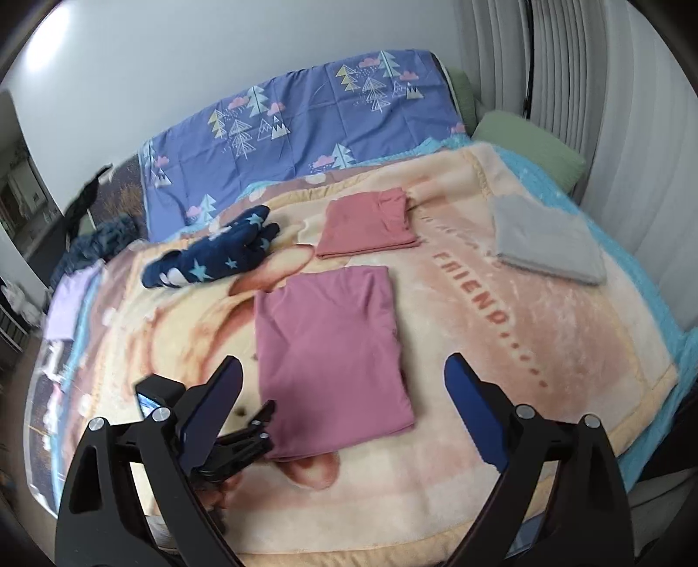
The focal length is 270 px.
<question>Depth check: is the purple tree-print pillow @ (306,127) in front of the folded salmon garment @ (371,223) from the camera's point of view?
[A] No
[B] Yes</question>
<answer>[A]</answer>
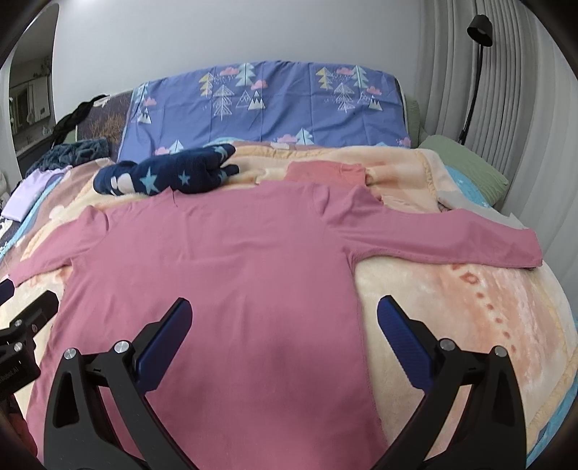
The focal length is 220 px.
<question>Depth check: is the spot at (279,383) in front of the green pillow @ (466,162) from the camera's point of view?
[A] Yes
[B] No</question>
<answer>[A]</answer>
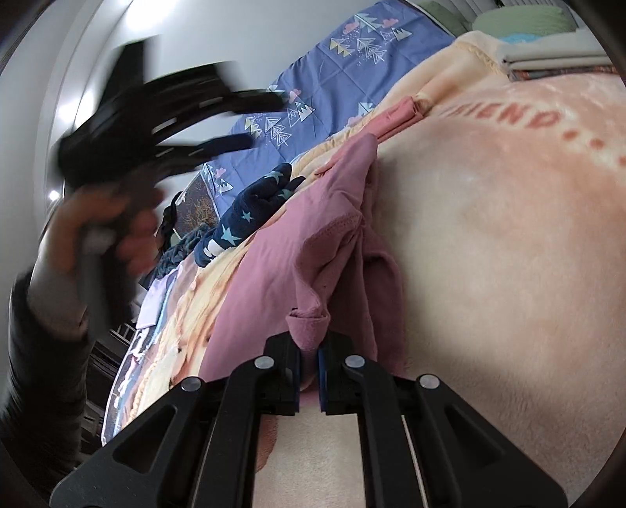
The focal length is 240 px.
<question>Depth check: is the spot at (456,351) in front of the spot at (351,162) from the camera's point of view?
[A] Yes
[B] No</question>
<answer>[A]</answer>
